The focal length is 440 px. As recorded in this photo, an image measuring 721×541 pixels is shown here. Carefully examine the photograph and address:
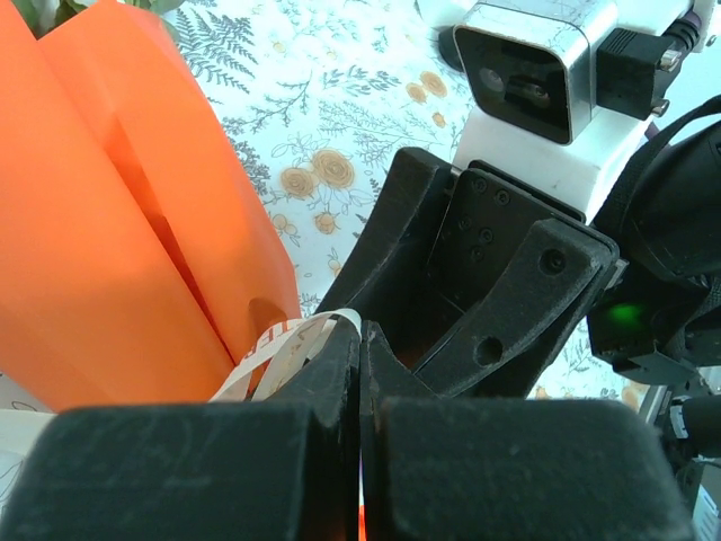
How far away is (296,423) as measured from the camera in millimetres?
36

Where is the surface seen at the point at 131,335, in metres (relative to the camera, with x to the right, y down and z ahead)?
(-0.091, 0.026, 0.178)

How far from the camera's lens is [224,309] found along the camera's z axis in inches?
8.22

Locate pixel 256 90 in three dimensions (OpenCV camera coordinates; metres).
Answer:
(-0.083, -0.151, 0.367)

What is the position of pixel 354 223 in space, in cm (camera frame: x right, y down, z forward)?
(-0.2, -3.9, 36.5)

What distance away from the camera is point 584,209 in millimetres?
146

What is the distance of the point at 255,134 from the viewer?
0.349 metres

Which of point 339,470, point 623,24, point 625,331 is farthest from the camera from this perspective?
point 625,331

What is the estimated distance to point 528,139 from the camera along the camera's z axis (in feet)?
0.500

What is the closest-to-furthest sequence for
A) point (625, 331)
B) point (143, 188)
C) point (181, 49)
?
point (143, 188)
point (625, 331)
point (181, 49)

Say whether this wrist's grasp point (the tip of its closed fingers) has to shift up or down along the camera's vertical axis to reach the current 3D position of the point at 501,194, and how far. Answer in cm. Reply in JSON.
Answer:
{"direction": "up", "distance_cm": 4.5}

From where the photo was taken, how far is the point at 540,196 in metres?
0.153

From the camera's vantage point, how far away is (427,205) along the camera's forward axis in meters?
0.163

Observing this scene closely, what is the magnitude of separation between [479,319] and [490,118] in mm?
75

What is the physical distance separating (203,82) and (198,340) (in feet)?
0.775

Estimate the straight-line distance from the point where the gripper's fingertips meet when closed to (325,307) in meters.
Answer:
0.024

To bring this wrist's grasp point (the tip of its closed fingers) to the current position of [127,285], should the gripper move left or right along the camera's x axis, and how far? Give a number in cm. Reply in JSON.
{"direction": "left", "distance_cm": 9.4}

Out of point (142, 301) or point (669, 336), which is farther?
point (669, 336)

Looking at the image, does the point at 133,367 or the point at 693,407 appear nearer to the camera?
the point at 133,367

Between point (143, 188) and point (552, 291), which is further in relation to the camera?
point (143, 188)

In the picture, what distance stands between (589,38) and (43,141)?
0.186 m

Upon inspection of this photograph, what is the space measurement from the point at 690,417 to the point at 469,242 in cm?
46.5

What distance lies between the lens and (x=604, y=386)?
17.86 inches

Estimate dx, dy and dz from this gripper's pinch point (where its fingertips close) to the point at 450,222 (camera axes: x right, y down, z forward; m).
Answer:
(0.035, -0.037, 0.020)

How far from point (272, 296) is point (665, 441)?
47.4 centimetres

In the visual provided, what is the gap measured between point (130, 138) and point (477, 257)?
16.3cm

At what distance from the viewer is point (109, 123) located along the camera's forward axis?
0.646ft
